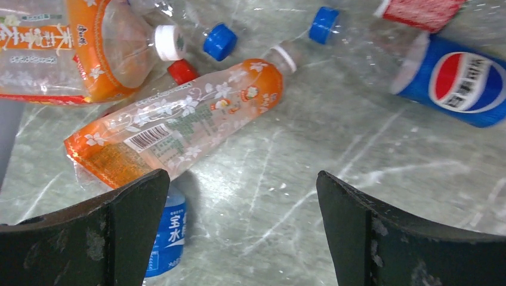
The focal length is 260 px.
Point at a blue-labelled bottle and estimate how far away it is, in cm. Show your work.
Pixel: (412, 64)
Edge pixels: (399, 95), (422, 32)
Size in the image = √((422 − 399)² + (95 − 32)²) = 67 px
Physical size ≈ 5.4 cm
Depth = focal length × physical size / size in the image = 260 × 5.4 / 67 = 21.0 cm
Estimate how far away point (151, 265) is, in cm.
24.1
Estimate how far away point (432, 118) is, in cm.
25.3
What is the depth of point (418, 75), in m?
0.201
